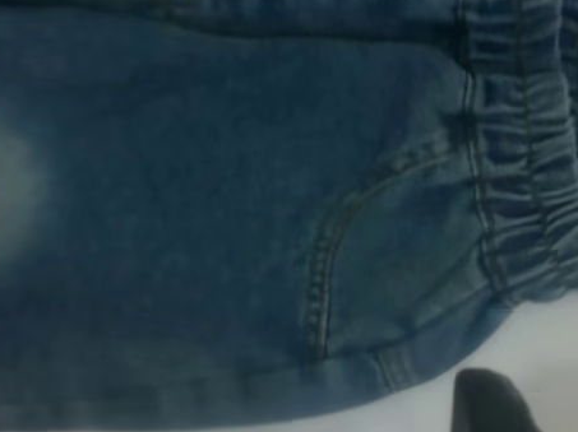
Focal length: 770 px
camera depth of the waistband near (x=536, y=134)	0.310 m
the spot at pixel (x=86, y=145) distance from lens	0.360 m
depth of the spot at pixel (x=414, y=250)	0.316 m
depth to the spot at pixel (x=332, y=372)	0.315 m
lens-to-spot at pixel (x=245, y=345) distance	0.325 m
